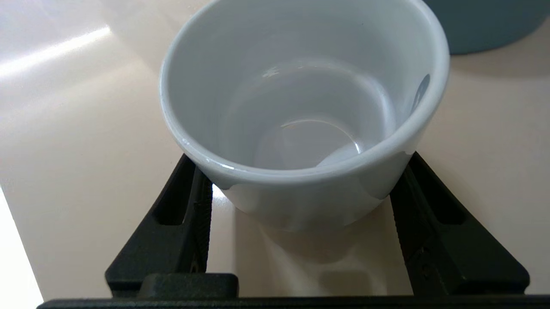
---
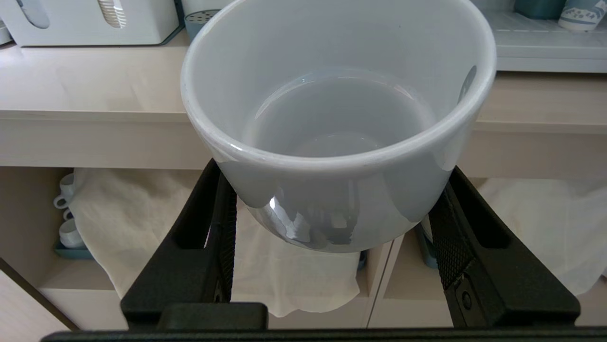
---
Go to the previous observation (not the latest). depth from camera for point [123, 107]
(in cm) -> 19.8
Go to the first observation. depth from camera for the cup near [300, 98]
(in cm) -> 13.1
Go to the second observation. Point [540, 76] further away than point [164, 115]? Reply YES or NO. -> YES
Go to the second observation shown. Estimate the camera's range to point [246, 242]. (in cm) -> 69.8
